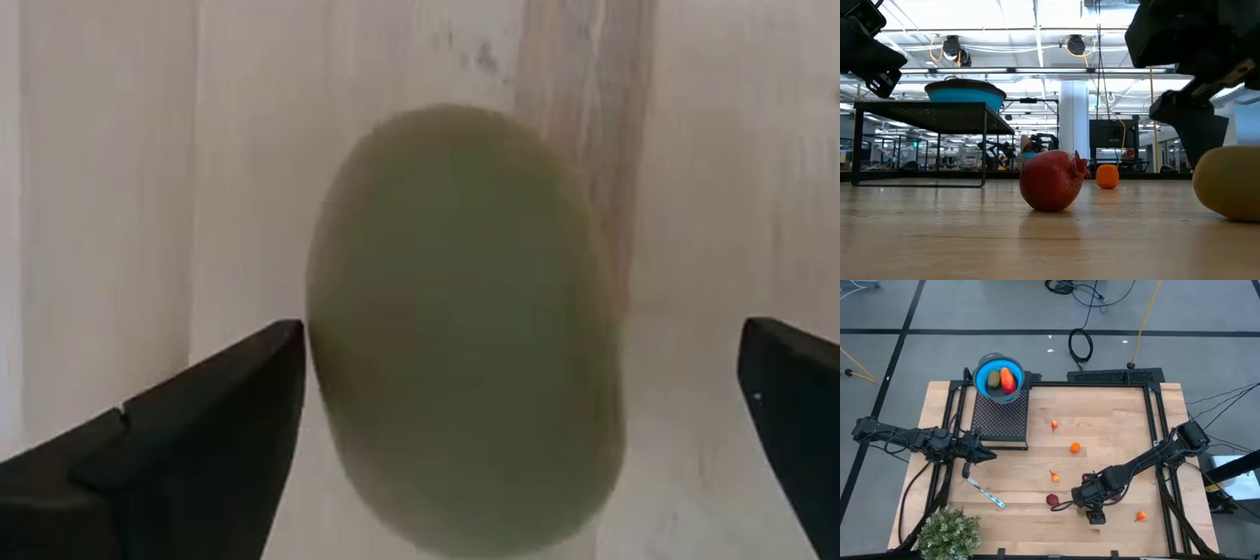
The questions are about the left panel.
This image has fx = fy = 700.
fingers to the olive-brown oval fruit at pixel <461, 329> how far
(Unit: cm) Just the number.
1.5

